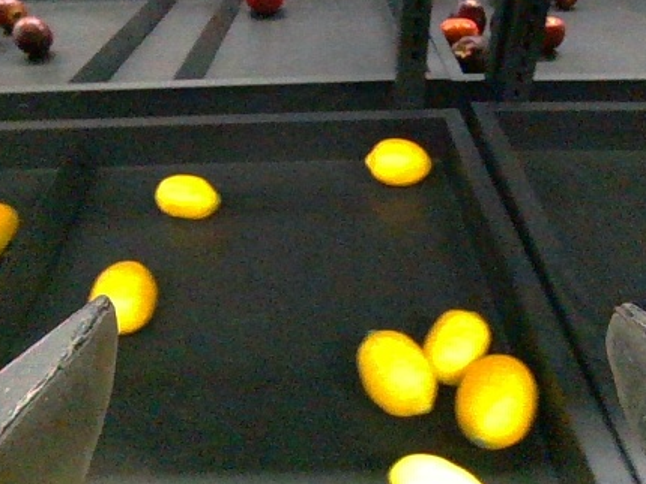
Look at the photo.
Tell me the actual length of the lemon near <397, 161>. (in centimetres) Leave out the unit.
9.7
